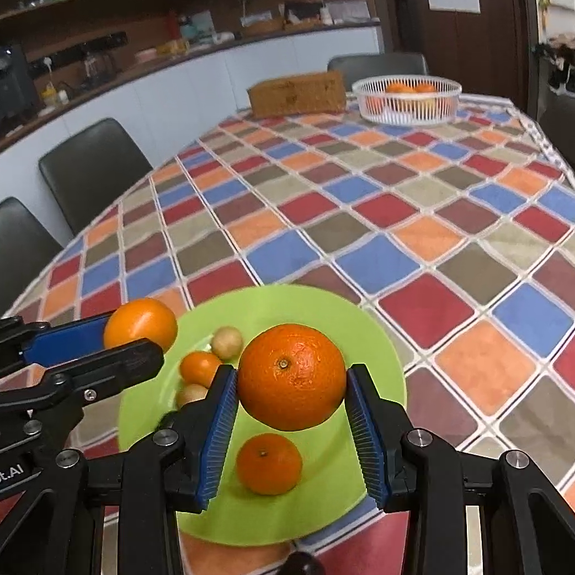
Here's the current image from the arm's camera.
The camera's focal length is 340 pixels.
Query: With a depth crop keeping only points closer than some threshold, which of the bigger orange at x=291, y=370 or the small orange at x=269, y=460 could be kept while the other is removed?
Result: the bigger orange
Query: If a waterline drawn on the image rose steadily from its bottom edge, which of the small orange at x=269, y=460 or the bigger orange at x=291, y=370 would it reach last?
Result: the bigger orange
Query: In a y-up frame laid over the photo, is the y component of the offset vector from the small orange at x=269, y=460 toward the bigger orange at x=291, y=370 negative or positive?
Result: positive
